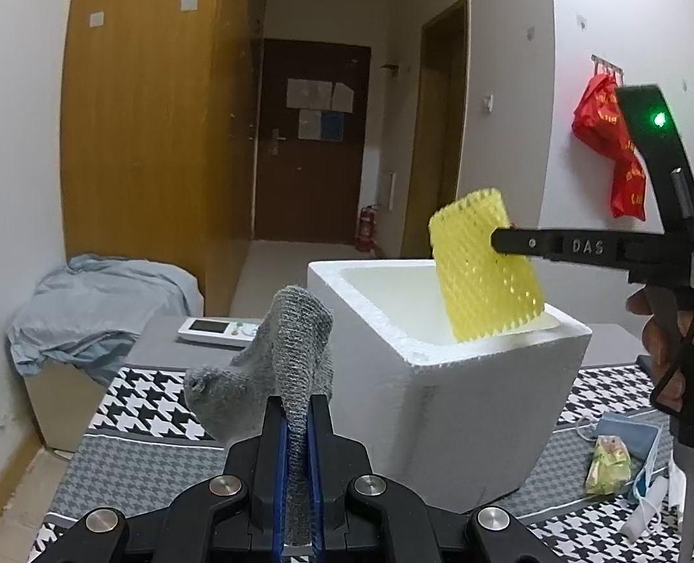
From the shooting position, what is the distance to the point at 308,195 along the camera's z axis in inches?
154.22

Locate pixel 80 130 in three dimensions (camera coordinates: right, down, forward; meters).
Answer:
(-0.964, -0.585, 1.163)

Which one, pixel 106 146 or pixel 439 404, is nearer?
pixel 439 404

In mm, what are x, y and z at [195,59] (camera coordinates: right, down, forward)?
(-499, -788, 1166)

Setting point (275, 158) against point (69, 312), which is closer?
point (69, 312)

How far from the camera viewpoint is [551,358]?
0.247 m

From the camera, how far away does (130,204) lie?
130.0cm

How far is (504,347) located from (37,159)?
4.803 feet

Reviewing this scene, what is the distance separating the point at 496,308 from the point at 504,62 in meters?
1.850

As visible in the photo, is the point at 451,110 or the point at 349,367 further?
the point at 451,110

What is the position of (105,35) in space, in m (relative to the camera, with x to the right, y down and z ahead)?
(-0.838, -0.927, 1.057)

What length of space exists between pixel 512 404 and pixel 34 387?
1.290m

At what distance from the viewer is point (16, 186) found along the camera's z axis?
919 mm

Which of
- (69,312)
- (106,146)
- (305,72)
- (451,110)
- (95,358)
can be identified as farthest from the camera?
(305,72)

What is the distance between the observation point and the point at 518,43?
1463 millimetres

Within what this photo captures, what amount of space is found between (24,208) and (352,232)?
333.2 cm

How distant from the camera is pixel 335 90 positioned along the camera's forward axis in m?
3.602

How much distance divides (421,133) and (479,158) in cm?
97.4

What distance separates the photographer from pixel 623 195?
1386 mm

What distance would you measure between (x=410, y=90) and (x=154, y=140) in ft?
7.519

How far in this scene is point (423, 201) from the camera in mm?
2954

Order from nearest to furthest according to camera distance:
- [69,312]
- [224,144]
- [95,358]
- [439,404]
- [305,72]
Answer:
[439,404]
[95,358]
[69,312]
[224,144]
[305,72]

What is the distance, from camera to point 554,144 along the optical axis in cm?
135.2
